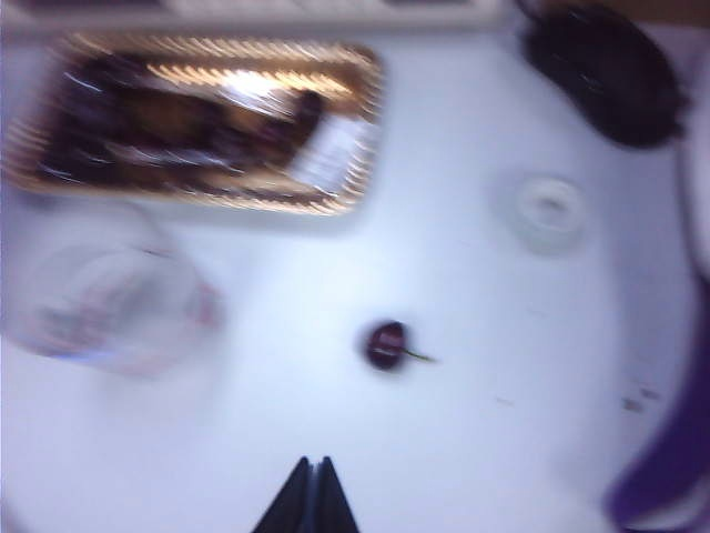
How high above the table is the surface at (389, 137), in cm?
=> 0.0
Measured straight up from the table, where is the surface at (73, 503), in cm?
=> 0.0
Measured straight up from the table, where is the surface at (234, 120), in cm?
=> 1.9
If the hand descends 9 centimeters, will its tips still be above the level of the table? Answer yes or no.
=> Yes
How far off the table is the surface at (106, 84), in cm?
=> 2.4
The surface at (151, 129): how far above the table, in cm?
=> 2.1
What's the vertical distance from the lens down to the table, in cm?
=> 29.6
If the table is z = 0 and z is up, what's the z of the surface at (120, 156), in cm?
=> 2.3
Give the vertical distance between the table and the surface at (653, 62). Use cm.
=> 3.6
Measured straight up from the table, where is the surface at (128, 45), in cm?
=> 2.1
